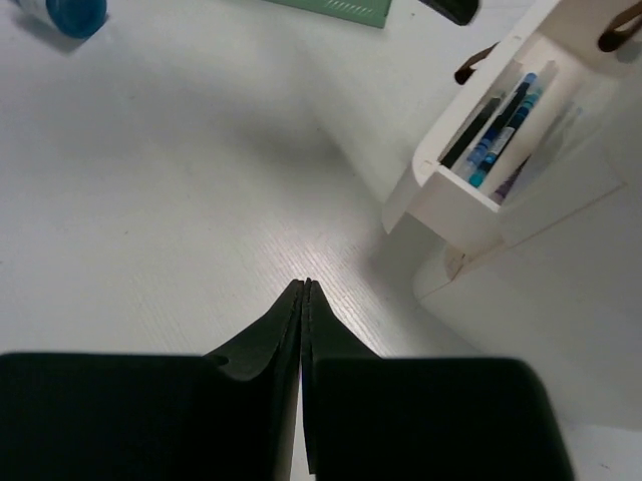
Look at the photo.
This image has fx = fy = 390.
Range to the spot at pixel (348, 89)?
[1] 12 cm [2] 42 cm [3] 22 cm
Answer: 2
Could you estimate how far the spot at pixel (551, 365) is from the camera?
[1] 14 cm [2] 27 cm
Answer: 2
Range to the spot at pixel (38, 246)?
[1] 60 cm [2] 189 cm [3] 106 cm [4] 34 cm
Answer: 4
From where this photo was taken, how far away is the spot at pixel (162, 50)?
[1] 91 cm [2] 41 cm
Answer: 2
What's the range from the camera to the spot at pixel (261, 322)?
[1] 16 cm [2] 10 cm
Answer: 2
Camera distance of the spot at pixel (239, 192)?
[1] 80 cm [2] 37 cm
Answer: 2
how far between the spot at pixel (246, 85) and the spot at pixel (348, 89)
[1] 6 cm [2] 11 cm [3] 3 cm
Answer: 2
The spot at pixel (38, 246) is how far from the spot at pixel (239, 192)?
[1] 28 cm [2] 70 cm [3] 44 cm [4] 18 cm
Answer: 4
